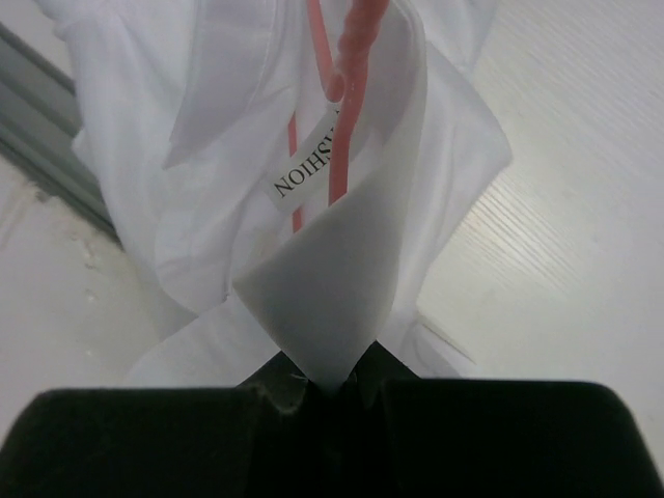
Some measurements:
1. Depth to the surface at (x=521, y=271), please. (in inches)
11.8 in.
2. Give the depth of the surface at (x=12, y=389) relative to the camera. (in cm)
35.5 cm.
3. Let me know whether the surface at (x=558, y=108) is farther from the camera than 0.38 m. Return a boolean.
False
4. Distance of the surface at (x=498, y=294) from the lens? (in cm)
30.4 cm.
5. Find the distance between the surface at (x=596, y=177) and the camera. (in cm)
28.0 cm.
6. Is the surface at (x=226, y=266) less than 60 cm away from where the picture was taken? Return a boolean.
True
